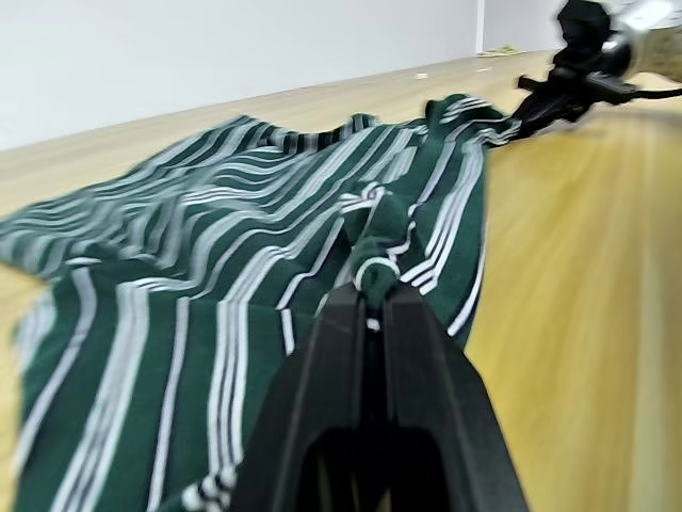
Input: Would the spot at pixel <90, 449> be more than 7.9 in from the camera in this shot? (Y/N)
Output: N
Input: Judging from the image, how far is the spot at pixel <247, 384> from the spot at pixel <269, 325>? I need it in inches. Number only.
Output: 1
Input: Is the spot at pixel <405, 177> or is the spot at pixel <68, 335> the farther one from the camera?
Output: spot at pixel <405, 177>
